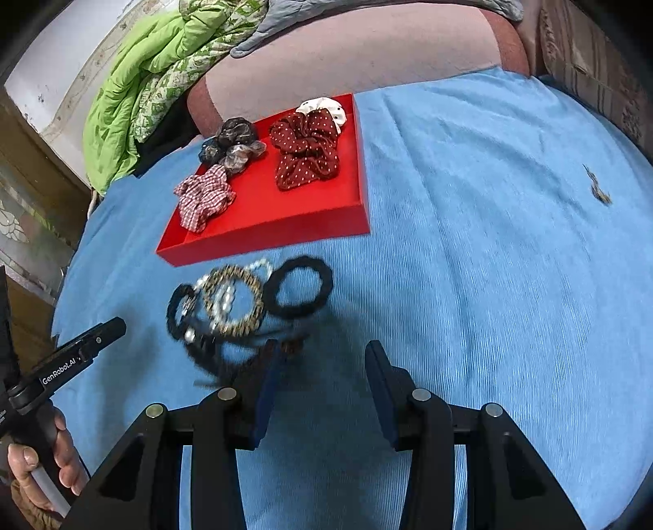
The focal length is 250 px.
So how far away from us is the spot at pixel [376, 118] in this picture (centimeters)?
28.4
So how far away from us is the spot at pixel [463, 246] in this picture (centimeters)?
16.4
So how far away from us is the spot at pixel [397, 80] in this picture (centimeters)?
35.6
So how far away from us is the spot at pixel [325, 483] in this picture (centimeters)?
11.7
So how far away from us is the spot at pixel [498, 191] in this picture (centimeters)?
17.2
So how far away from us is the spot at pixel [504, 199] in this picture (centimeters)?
16.6
